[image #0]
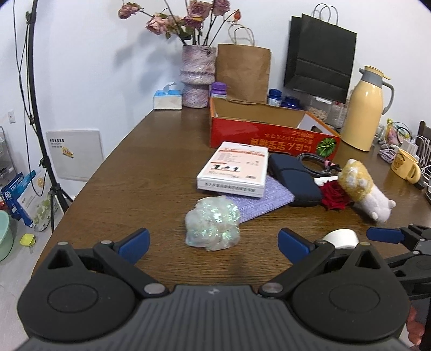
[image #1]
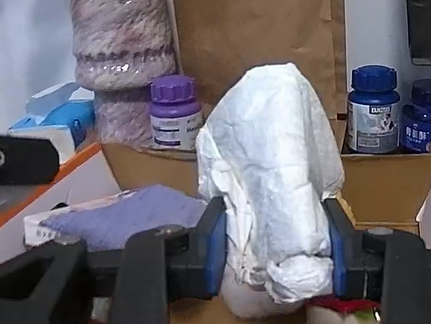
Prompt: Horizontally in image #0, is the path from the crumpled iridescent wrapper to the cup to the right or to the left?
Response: right

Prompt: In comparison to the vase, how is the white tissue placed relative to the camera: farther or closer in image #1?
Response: closer

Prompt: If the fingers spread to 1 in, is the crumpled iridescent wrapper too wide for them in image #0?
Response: yes

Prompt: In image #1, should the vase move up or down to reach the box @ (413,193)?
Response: down

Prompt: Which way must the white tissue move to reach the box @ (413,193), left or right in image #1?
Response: right

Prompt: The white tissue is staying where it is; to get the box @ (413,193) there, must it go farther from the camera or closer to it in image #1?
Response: closer

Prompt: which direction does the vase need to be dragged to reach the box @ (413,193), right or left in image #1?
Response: right

